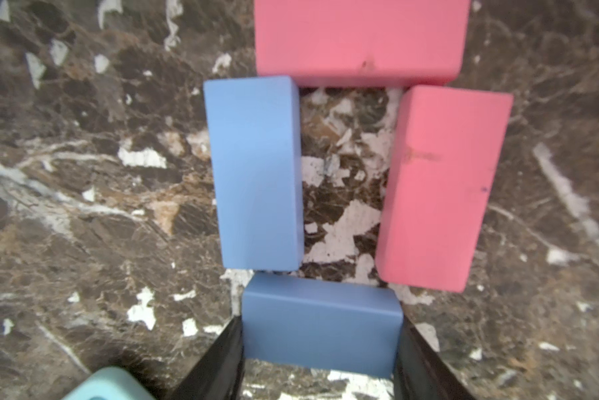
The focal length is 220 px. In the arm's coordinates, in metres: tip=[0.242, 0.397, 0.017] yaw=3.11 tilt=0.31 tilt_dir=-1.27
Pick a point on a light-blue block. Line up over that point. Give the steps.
Light-blue block: pixel (321, 329)
Where the gripper would land: (318, 328)
Error right in the picture ≈ 0.002 m
Error up in the picture ≈ 0.006 m
Picture right, in the arm's axes = (cos(yaw), sin(yaw)) = (cos(3.11), sin(3.11)) = (-1.000, 0.032)
Picture up, in the arm's axes = (-sin(yaw), cos(yaw)) = (-0.032, -1.000)
Move = error right × picture right + error up × picture up = 0.002 × (-1.000, 0.032) + 0.006 × (-0.032, -1.000) = (-0.002, -0.006) m
Target = tip + move = (0.242, 0.397) + (-0.002, -0.006) = (0.240, 0.391) m
Distance to move = √((-0.002)² + (-0.006)²) = 0.006 m
Lined up already (within 0.02 m)? 0.006 < 0.02, so yes
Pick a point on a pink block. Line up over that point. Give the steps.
Pink block: pixel (442, 187)
Where the gripper would land: (318, 328)
Error right in the picture ≈ 0.040 m
Error up in the picture ≈ 0.057 m
Picture right, in the arm's axes = (cos(yaw), sin(yaw)) = (cos(3.11), sin(3.11)) = (-1.000, 0.032)
Picture up, in the arm's axes = (-sin(yaw), cos(yaw)) = (-0.032, -1.000)
Move = error right × picture right + error up × picture up = 0.040 × (-1.000, 0.032) + 0.057 × (-0.032, -1.000) = (-0.042, -0.056) m
Target = tip + move = (0.242, 0.397) + (-0.042, -0.056) = (0.200, 0.341) m
Distance to move = √((-0.042)² + (-0.056)²) = 0.070 m
Lined up already (within 0.02 m)? 0.070 ≥ 0.02, so no
